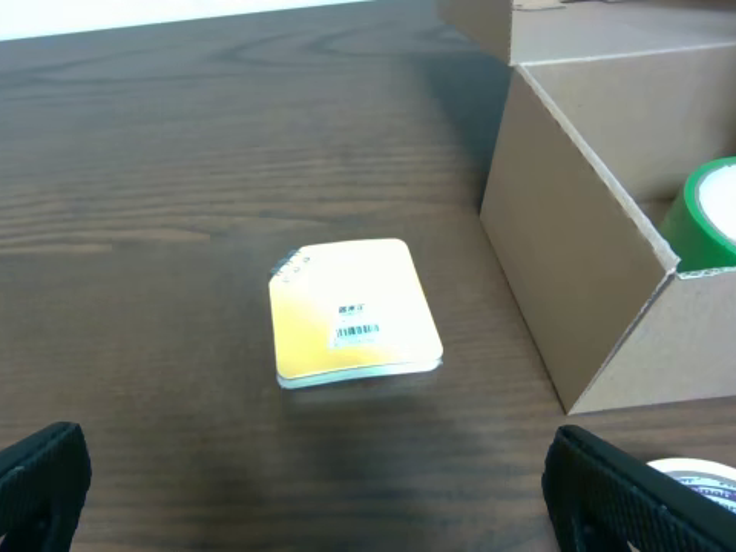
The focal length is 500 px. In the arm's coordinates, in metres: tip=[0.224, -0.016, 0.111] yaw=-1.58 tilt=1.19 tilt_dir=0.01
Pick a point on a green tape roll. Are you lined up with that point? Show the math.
Green tape roll: at (709, 223)
Where the gripper would land if lowered straight down: below the image
Gap right in the image ≈ 0.173 m
Gap up in the image ≈ 0.125 m
Image right, in the arm's axes = (cos(yaw), sin(yaw)) = (cos(-1.58), sin(-1.58)) = (-0.009, -1.000)
Image up, in the arm's axes = (-sin(yaw), cos(yaw)) = (1.000, -0.009)
Move = gap right · image right + gap up · image up = 0.173 · (-0.009, -1.000) + 0.125 · (1.000, -0.009) = (0.123, -0.174) m
Target = tip + move = (0.224, -0.016) + (0.123, -0.174) = (0.347, -0.190) m
Length of the move = √(0.123² + (-0.174)²) = 0.213 m
Lined up (within 0.02 m)? 0.213 ≥ 0.02, so no
